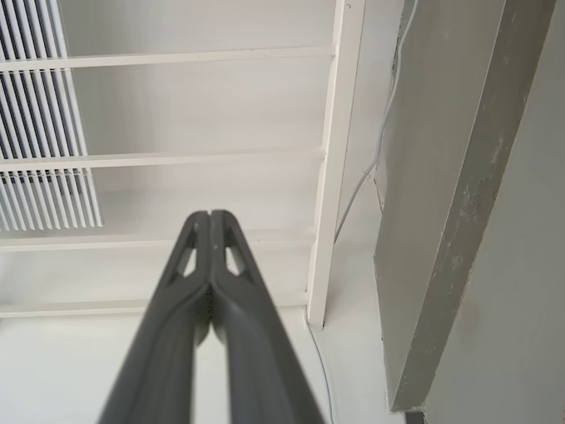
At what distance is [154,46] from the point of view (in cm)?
88.3

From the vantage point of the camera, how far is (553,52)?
24.29 inches

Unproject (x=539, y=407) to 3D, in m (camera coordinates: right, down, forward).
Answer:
(0.381, 0.294, 0.702)

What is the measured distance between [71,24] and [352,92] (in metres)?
0.625

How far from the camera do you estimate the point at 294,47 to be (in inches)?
28.07

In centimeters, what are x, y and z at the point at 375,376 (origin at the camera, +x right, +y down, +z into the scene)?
(21.7, 39.4, 106.2)

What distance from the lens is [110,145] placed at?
3.216ft

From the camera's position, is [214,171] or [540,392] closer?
[540,392]

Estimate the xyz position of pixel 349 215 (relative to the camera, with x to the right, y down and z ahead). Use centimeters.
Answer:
(17.0, 0.8, 112.3)

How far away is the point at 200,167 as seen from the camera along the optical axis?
1037 millimetres

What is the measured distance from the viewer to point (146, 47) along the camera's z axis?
88.1 cm

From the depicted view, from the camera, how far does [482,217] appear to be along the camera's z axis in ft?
2.552

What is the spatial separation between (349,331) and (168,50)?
0.807 metres

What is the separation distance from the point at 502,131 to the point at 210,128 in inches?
23.99

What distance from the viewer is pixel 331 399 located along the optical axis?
1.019 meters

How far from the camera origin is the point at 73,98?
720 mm

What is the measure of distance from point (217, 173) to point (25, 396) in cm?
73.2

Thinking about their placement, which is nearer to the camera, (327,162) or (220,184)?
(327,162)

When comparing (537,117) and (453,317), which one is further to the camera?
(453,317)

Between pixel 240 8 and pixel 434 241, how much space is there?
0.623m

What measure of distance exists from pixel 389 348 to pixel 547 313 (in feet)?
1.422
